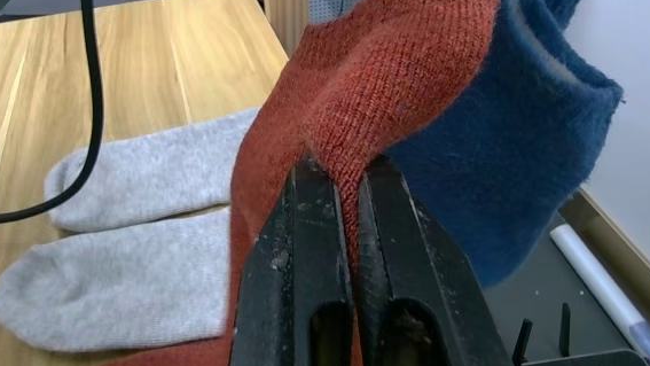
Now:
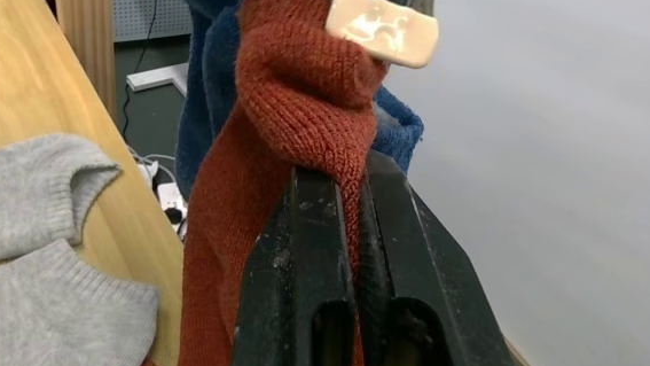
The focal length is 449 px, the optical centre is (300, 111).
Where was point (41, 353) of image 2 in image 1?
hidden
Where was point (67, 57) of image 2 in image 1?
[272, 43]
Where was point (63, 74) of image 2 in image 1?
[270, 57]
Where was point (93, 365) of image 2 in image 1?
hidden
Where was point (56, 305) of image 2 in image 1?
hidden
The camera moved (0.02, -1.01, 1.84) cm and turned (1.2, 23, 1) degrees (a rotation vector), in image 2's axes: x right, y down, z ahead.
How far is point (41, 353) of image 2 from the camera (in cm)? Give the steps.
In image 1: hidden, so can't triangulate
Depth by eye ≈ 19.1 cm
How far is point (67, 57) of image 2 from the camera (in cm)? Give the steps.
In image 1: (272, 43)
Lens distortion: small
With the camera's turn undone = (272, 43) rotated by (-1.2, -23, -1) degrees = (75, 48)
Disparity in y = 48 - 57 = -9 px, too small to triangulate
Depth by eye ≈ 36.8 cm
